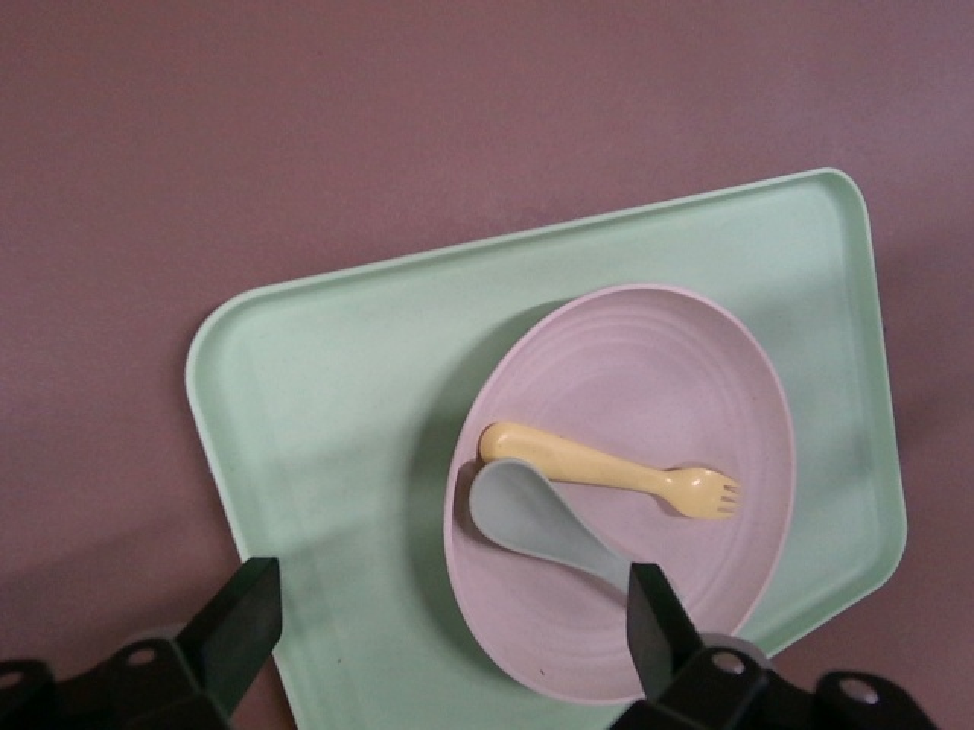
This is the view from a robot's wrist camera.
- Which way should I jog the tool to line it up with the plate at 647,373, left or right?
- right
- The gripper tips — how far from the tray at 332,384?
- approximately 10.9 cm
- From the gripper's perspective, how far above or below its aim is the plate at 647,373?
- up 5.0 cm
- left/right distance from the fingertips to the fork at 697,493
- right 11.3 cm
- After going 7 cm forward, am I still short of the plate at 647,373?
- yes
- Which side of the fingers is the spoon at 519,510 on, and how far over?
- right 2.2 cm
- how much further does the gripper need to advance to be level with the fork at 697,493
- approximately 13.0 cm
